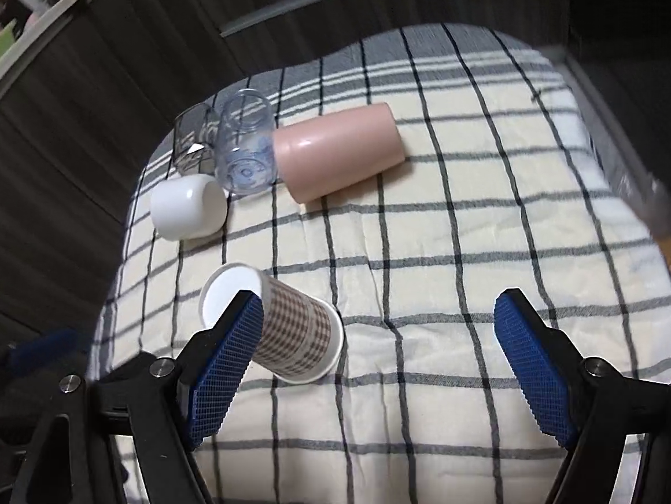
length estimate for the pink cup at (326, 153): 0.106 m.
dist the pink cup at (326, 153) to the white cup at (188, 205): 0.147 m.
breadth of the pink cup at (326, 153): 0.065 m.
the paper cup at (301, 344) depth value: 0.214 m.
true distance the paper cup at (301, 344) to the checked cloth at (416, 449): 0.107 m.
